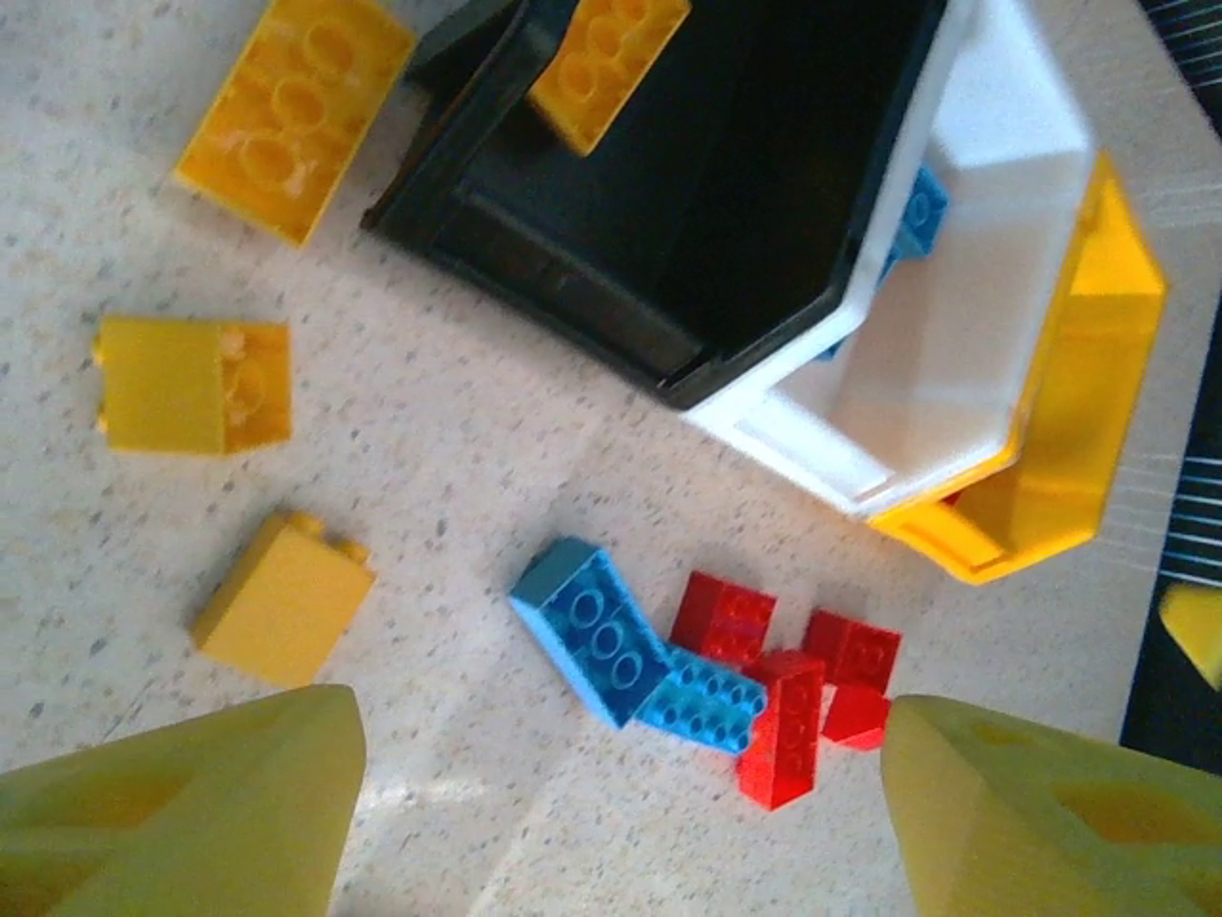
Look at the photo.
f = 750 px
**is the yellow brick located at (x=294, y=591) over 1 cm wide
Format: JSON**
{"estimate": true}

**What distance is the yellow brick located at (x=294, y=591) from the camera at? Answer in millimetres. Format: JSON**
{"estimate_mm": 199}

